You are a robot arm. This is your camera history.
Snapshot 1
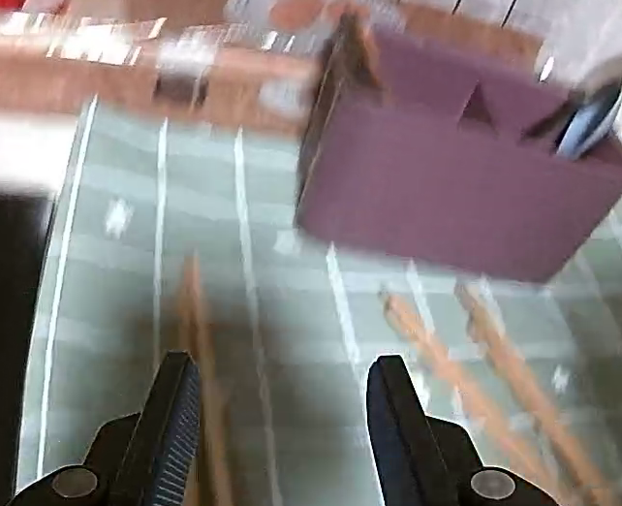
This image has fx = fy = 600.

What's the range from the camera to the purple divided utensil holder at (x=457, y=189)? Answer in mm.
311 mm.

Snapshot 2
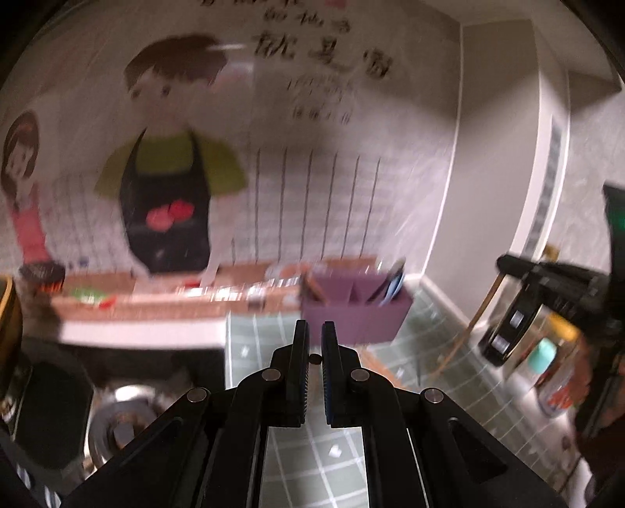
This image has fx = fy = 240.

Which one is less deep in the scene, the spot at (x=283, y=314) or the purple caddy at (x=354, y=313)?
The purple caddy at (x=354, y=313).

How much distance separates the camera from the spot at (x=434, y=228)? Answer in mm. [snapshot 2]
491 mm.

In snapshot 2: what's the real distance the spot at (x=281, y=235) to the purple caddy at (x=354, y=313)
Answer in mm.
176 mm.

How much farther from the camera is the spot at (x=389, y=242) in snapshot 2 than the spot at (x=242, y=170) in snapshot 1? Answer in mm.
103 mm.

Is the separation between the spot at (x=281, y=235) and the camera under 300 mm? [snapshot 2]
No.

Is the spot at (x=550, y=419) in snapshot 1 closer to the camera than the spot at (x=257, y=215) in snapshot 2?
Yes.

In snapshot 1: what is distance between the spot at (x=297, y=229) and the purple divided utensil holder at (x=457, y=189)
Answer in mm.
95 mm.

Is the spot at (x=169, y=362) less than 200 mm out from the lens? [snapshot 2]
No.

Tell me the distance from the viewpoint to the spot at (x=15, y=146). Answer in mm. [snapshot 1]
327 mm.

